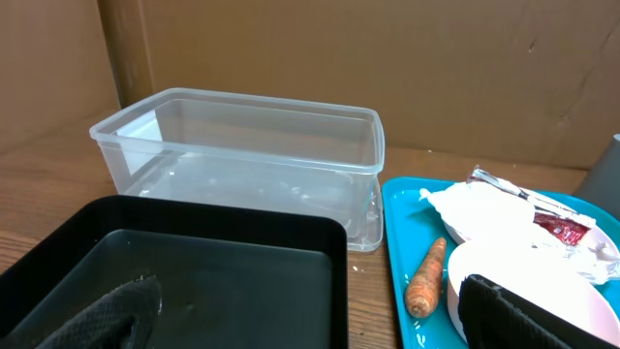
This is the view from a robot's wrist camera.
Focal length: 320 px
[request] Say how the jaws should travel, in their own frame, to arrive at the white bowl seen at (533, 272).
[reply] Right: 204 mm, down: 133 mm, forward: 147 mm
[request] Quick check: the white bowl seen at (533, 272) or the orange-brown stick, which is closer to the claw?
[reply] The orange-brown stick
